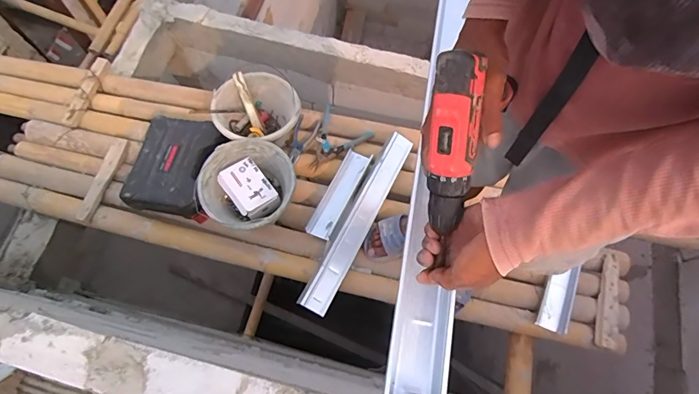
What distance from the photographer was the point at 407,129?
1.32m

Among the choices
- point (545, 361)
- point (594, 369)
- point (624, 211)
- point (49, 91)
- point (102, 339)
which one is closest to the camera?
point (624, 211)

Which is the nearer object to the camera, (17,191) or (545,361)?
(17,191)

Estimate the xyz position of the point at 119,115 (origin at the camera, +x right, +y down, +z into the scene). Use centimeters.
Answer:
(-74.7, -26.5, 130.2)

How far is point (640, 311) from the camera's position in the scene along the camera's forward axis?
1418 mm

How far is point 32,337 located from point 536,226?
2.268ft

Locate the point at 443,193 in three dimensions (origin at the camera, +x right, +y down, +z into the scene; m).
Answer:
(0.097, -0.003, 0.412)

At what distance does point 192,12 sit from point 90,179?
0.75 meters

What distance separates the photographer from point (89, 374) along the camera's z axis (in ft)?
1.85

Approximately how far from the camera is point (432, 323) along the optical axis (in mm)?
549

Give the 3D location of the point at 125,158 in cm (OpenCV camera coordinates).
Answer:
(-69.0, -11.9, 123.6)

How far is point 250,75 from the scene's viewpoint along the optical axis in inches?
47.26

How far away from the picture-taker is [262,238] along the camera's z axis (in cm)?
118.0

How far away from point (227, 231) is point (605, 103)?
101.5 cm

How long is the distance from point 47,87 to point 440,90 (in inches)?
57.89

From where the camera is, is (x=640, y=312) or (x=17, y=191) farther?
(x=640, y=312)

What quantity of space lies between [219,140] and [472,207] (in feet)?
3.02

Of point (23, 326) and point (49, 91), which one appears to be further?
point (49, 91)

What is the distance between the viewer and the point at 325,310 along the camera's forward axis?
1060 mm

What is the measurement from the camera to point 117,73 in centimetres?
140.1

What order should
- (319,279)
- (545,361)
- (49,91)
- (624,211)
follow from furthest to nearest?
(545,361)
(49,91)
(319,279)
(624,211)

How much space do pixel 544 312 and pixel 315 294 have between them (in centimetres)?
62.5

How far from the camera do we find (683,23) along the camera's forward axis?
0.21 meters
